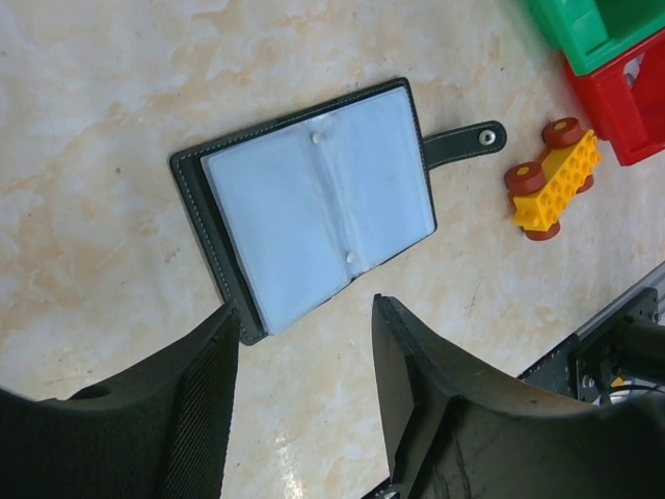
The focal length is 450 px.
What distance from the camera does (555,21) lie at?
12.91 inches

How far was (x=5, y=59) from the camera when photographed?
0.161 m

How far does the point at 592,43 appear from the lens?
0.339 meters

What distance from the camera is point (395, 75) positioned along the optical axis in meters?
0.279

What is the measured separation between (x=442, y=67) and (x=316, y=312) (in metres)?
0.184

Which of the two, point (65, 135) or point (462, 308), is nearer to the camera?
point (65, 135)

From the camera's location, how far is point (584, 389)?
47.0cm

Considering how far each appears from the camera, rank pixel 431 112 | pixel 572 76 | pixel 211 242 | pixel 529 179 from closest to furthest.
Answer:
pixel 211 242 → pixel 431 112 → pixel 529 179 → pixel 572 76

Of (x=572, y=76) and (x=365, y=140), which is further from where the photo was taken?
(x=572, y=76)

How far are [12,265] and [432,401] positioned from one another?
0.171 m

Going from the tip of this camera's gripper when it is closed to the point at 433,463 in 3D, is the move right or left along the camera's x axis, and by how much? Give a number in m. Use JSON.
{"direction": "right", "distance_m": 0.024}

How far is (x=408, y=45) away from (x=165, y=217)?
186 millimetres

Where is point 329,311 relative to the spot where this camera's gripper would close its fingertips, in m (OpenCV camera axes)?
(0.005, 0.018, 0.121)

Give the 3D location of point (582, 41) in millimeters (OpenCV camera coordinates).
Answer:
(184, -154, 337)

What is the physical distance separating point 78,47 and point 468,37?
9.87 inches

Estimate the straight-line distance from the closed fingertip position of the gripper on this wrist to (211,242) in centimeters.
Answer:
8.5

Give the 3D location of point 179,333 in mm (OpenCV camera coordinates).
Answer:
(-75, 41, 215)

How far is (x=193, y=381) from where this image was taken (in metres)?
0.082

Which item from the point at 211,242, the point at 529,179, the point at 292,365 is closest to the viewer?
the point at 211,242

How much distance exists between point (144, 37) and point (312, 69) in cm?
8.8

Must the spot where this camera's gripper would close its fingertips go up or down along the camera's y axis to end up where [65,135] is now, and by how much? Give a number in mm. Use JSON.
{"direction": "up", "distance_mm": 65}

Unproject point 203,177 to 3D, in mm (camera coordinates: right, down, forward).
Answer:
(-61, -34, 208)

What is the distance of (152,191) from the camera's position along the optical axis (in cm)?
19.9

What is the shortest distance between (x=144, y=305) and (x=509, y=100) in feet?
0.999

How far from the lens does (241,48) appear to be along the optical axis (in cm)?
21.7

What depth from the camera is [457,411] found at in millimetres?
68
